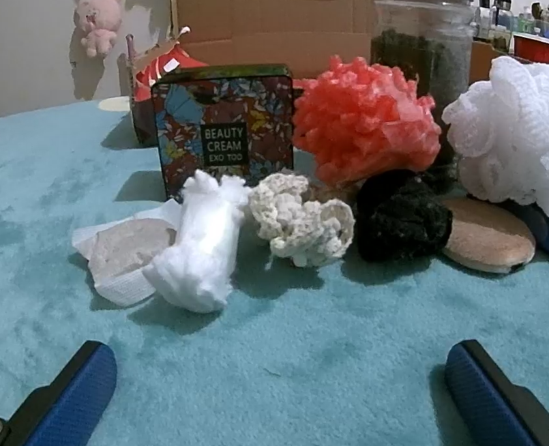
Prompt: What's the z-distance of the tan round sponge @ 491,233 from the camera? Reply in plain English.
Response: Around 6 inches.

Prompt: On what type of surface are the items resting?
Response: The items are resting on a blue-green, soft-looking fabric surface.

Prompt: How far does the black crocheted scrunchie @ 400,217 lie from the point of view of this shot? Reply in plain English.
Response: Somewhere near 5 inches.

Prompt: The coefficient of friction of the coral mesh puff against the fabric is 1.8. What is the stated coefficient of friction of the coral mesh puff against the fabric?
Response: It is 1.8.

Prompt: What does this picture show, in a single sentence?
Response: The picture shows a gripper facing a collection of soft, mostly puffy items, a patterned box and a clear container on a cloth-covered surface.

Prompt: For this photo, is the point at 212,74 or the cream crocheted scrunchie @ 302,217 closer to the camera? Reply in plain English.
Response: The cream crocheted scrunchie @ 302,217, I think.

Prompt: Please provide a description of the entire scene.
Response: An assortment of soft items, including a white cottony bundle, a cream crocheted piece, a black fuzzy item and coral and white mesh puffs, is arranged on a blue-green fabric surface. A dark, colourfully patterned box and a clear container with dark contents stand behind them, with cardboard and a hanging pink plush toy in the background. The two tips of a gripper are visible at the lower left and right edges.

